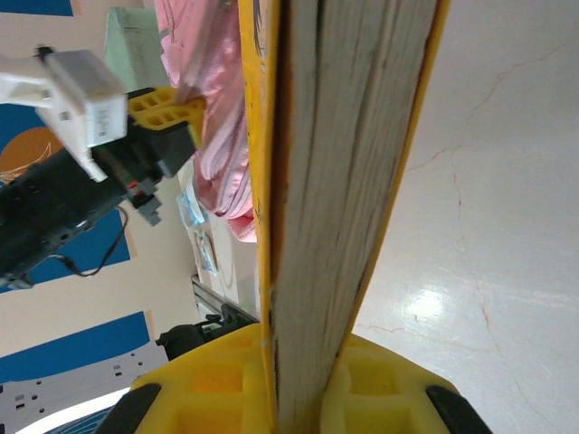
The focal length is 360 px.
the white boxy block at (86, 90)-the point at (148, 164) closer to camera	white boxy block at (86, 90)
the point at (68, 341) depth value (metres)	0.74
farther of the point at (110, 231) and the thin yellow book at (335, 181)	point at (110, 231)
